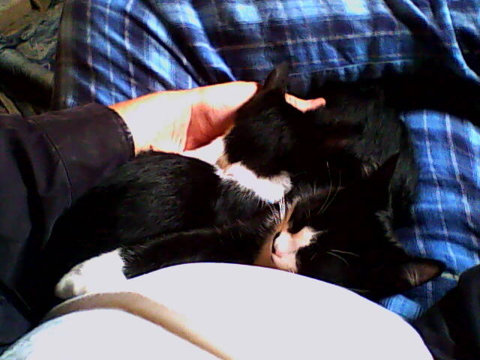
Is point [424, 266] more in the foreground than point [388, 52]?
yep
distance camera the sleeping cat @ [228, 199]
around 0.545 m
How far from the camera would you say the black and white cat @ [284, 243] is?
around 0.527 m
